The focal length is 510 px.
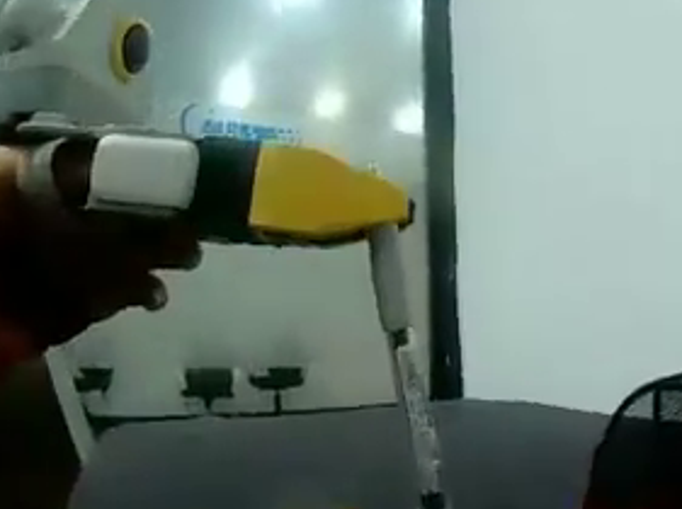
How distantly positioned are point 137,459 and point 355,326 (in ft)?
1.842

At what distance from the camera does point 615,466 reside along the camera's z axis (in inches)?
9.24

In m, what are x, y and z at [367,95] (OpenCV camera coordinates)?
(0.047, -0.345, 1.083)

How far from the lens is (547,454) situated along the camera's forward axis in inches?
18.44

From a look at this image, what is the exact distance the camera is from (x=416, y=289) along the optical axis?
1.057 m

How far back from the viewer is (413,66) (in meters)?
1.136

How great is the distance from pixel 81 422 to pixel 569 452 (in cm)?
82.3

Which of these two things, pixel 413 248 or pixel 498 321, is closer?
pixel 498 321

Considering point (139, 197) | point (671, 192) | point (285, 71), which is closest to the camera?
point (139, 197)

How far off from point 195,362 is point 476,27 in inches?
35.34

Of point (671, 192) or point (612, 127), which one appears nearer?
point (671, 192)

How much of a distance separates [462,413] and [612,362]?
0.261 metres

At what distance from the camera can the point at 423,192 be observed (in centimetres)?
109.3

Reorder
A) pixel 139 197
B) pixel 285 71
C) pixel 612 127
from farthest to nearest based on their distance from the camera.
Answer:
1. pixel 285 71
2. pixel 612 127
3. pixel 139 197

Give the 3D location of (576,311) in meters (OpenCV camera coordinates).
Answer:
(0.364, 0.088, 0.736)

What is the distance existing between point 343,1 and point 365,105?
27.4cm

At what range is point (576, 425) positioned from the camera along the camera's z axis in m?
0.607

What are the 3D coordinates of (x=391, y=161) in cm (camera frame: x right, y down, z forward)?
(10.4, -19.9, 108.1)

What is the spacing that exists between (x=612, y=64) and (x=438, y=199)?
0.488m

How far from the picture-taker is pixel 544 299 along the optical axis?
804mm

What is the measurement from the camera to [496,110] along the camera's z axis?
955mm

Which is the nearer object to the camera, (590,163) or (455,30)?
(590,163)

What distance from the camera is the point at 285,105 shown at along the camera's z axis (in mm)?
1015
